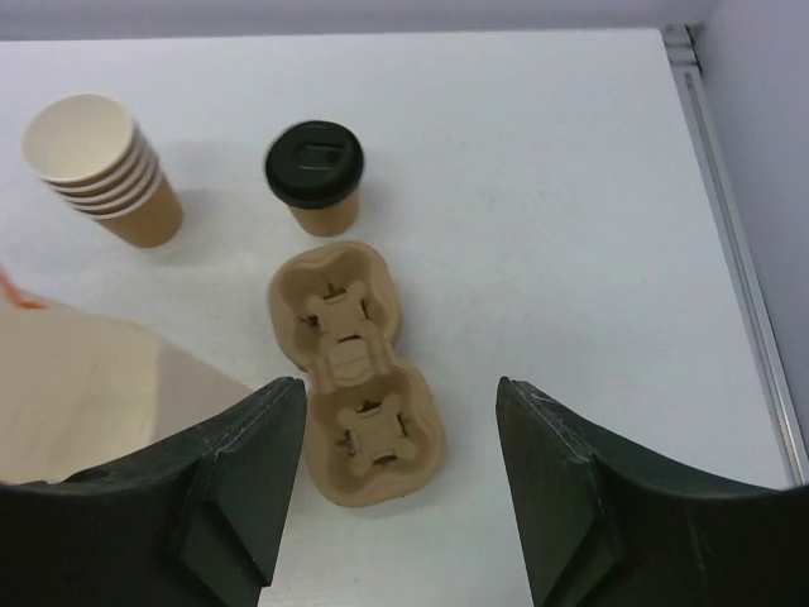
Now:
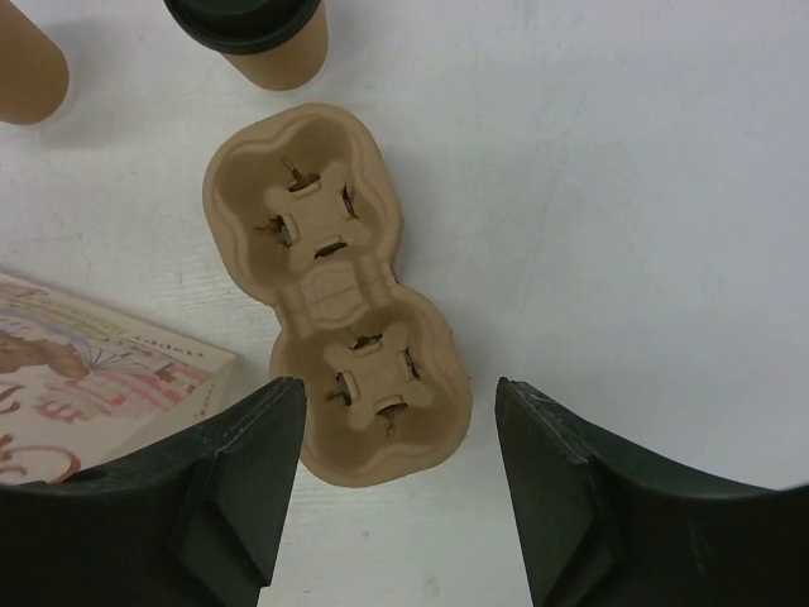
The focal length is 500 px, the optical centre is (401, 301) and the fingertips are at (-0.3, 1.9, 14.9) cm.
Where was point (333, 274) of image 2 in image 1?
[351, 347]
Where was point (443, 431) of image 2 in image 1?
[423, 463]
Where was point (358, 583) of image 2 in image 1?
out of view
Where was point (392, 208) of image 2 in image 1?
[395, 307]
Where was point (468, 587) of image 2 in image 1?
out of view
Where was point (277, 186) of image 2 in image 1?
[316, 295]
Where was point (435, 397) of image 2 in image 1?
[418, 450]
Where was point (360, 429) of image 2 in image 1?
[360, 475]
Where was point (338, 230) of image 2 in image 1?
[355, 327]
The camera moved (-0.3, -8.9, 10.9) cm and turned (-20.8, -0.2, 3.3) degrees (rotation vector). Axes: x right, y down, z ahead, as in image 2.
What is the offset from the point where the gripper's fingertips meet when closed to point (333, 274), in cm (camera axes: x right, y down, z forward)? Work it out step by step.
Same point in image 1: (351, 347)
Lens distortion: small
Corrected for the turn = (351, 347) rotated by (20.8, 0.2, -3.3) degrees = (349, 165)
Shift in y = 165 - 274 = -109 px
Pixels from centre = 165 - 301 = -136 px
Depth = (focal length * move down - pixels from centre * move ahead) / shift = (500 * (-8.9) - (-136) * 10.9) / (-109) = (-4450 - (-1482.4)) / (-109) = -2967.6 / (-109) = 27.2 cm
Right of the camera = (x - centre x) * depth / focal length = (333 - 401) * 27.2 / 500 = -3.7 cm
Down from the camera = (y - centre y) * depth / focal length = (274 - 301) * 27.2 / 500 = -1.5 cm
Offset = (right, down, depth) - fingertips = (-3.7, -1.5, 27.2) - (-0.3, 1.9, 14.9) = (-3.4, -3.4, 12.3) cm
If I closed now, would that point be between the fingertips? no
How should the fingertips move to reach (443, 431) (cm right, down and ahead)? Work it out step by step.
Same point in image 1: (423, 463)
Lens distortion: small
Corrected for the turn = (423, 463) rotated by (20.8, 0.2, -3.3) degrees = (427, 275)
Shift in y = 275 - 431 = -156 px
Pixels from centre = 275 - 301 = -26 px
Depth = (focal length * move down - pixels from centre * move ahead) / shift = (500 * (-8.9) - (-26) * 10.9) / (-156) = (-4450 - (-283.4)) / (-156) = -4166.6 / (-156) = 26.7 cm
Right of the camera = (x - centre x) * depth / focal length = (443 - 401) * 26.7 / 500 = 2.2 cm
Down from the camera = (y - centre y) * depth / focal length = (431 - 301) * 26.7 / 500 = 6.9 cm
Offset = (right, down, depth) - fingertips = (2.2, 6.9, 26.7) - (-0.3, 1.9, 14.9) = (2.5, 5.0, 11.8) cm
If I closed now, would that point be between the fingertips? no
